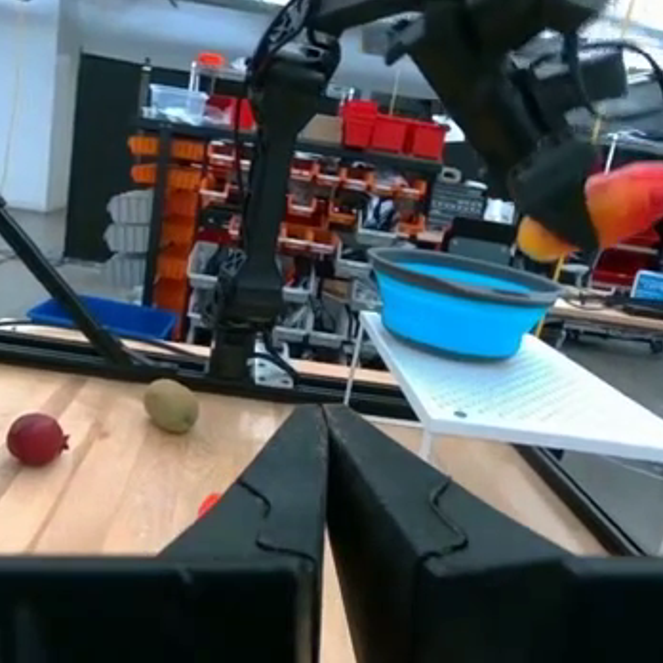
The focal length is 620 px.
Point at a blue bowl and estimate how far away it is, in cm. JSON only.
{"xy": [462, 303], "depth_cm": 55.1}
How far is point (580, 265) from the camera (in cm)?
349.6
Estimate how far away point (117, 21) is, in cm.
484.9
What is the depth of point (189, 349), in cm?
91.4
